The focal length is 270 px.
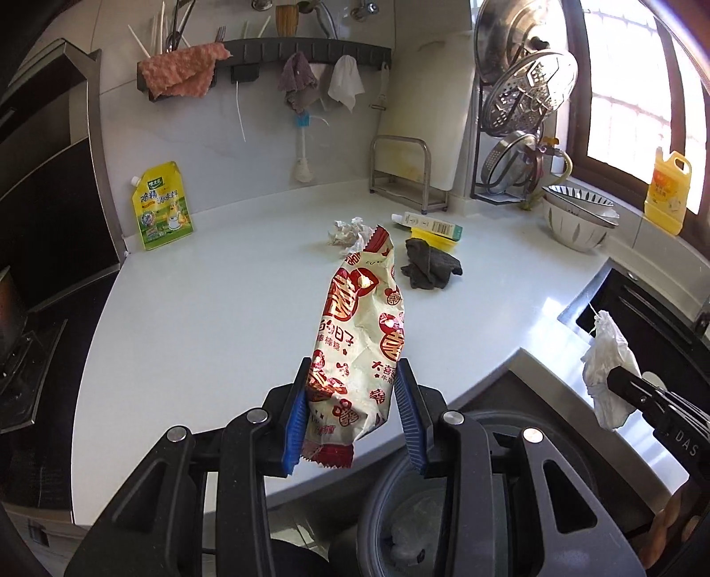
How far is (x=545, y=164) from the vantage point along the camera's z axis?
569mm

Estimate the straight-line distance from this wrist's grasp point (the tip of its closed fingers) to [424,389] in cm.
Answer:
4.4

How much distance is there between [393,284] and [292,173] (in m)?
0.580

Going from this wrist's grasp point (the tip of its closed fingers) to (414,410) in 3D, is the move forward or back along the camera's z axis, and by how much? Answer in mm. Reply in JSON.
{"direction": "back", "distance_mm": 46}

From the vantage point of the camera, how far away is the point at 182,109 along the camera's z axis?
0.387m

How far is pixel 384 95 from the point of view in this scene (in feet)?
1.804

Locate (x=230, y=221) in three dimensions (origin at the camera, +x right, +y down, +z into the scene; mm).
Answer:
(-292, -176, 571)

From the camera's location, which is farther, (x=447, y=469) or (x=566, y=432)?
(x=566, y=432)

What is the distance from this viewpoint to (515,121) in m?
0.443

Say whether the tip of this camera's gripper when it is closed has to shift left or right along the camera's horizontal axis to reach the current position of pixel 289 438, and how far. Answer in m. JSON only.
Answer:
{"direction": "left", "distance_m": 0.019}

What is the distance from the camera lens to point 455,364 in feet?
0.787

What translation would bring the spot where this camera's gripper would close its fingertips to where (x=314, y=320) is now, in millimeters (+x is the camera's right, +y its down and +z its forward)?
(-44, -10, 163)

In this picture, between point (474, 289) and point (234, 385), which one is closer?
point (234, 385)

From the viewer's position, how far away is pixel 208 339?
265 millimetres

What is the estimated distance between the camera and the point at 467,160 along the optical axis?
1.711ft

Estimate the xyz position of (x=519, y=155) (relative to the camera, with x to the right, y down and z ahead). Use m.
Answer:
(0.354, -0.306, 0.450)

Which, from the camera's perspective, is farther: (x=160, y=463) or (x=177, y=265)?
(x=177, y=265)

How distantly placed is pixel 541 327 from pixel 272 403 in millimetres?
318

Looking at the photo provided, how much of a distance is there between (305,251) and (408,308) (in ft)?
0.667

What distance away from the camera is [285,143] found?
0.554 m

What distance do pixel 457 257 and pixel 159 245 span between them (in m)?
0.606

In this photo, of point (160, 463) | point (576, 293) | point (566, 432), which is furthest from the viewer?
point (576, 293)

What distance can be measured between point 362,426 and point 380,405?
0.013m

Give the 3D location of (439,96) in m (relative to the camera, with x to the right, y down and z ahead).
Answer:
(0.180, -0.428, 0.444)

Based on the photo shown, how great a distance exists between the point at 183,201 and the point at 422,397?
62.1cm

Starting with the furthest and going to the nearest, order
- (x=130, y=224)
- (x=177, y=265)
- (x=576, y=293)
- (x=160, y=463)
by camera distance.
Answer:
(x=130, y=224), (x=177, y=265), (x=576, y=293), (x=160, y=463)

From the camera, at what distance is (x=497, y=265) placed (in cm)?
39.6
